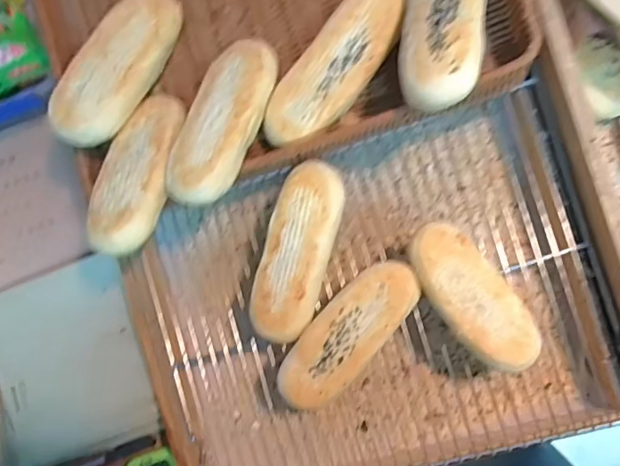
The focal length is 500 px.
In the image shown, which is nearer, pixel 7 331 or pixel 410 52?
pixel 410 52

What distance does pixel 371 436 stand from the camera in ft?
1.571

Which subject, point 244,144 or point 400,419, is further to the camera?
point 400,419

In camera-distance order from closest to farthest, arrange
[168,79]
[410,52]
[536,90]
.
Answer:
[410,52] < [536,90] < [168,79]

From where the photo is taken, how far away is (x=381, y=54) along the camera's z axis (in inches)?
17.35

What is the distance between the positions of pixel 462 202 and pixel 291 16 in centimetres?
23.5

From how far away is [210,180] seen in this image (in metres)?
0.408

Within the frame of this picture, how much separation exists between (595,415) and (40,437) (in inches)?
22.50

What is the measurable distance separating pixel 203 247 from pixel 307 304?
0.143 m

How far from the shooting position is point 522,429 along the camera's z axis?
0.406m

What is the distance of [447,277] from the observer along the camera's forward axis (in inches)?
15.81

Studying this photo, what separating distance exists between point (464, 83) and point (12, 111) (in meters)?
0.451

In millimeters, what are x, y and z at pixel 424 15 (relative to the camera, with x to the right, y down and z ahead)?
(89, -162, 403)

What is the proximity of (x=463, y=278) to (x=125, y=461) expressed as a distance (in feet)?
1.366

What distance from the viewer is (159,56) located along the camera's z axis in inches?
18.74

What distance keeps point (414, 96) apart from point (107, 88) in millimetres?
258

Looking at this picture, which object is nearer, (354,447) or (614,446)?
(354,447)

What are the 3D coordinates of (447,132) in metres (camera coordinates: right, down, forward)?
(0.134, -0.092, 0.490)

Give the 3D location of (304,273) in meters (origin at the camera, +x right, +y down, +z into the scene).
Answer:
(-0.004, 0.038, 0.431)

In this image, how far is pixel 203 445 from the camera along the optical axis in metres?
0.480

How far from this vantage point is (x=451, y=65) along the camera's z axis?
374 mm

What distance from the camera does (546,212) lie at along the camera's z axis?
0.427 metres

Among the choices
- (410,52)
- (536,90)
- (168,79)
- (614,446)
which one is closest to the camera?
(410,52)
